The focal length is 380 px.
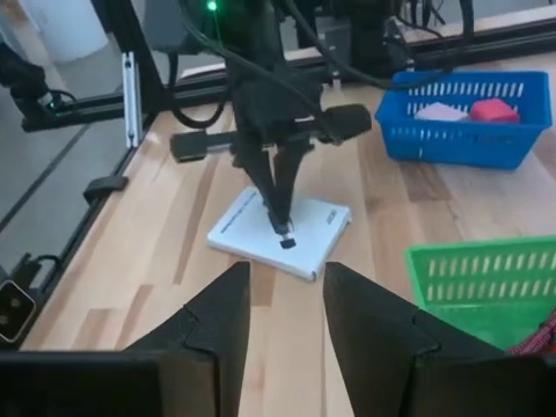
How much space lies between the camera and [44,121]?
2.212ft

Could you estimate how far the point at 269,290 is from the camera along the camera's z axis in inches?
13.00

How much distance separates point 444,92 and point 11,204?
7.903ft

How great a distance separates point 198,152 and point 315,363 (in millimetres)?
193

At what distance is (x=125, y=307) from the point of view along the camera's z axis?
1.119 ft

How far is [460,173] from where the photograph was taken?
39.9cm

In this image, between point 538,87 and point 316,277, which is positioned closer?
point 316,277

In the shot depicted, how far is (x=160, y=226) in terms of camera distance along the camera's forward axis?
16.47 inches

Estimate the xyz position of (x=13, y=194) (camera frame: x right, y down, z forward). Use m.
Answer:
(-1.620, -0.089, 2.178)

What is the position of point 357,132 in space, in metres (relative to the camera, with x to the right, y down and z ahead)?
(0.072, -0.069, 0.350)

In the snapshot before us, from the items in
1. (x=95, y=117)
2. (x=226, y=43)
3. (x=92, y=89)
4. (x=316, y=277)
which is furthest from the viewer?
(x=92, y=89)

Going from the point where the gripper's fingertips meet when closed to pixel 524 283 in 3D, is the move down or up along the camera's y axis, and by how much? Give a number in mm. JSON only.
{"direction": "down", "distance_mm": 33}

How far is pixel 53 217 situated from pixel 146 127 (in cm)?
161.1

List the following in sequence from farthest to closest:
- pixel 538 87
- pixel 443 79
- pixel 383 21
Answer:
pixel 383 21 > pixel 443 79 > pixel 538 87

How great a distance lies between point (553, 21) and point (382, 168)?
412mm

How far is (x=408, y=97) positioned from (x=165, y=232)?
33.6cm

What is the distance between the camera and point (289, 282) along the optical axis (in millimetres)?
333

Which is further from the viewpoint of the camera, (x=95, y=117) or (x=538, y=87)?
(x=95, y=117)

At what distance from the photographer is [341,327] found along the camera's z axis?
3.60 inches

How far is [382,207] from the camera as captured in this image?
0.38m

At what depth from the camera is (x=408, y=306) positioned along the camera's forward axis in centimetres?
7.8

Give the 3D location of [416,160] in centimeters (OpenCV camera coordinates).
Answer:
(15.1, -5.3, 42.3)

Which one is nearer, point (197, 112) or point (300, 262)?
point (300, 262)

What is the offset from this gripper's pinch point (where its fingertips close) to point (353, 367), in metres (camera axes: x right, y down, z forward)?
(0.014, 0.016, -0.025)

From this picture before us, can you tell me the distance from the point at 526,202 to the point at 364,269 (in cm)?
16.5

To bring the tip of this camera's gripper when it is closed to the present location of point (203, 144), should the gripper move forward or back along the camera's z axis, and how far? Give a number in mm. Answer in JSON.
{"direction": "forward", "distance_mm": 210}

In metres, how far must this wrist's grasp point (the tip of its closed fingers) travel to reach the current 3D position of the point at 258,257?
0.24
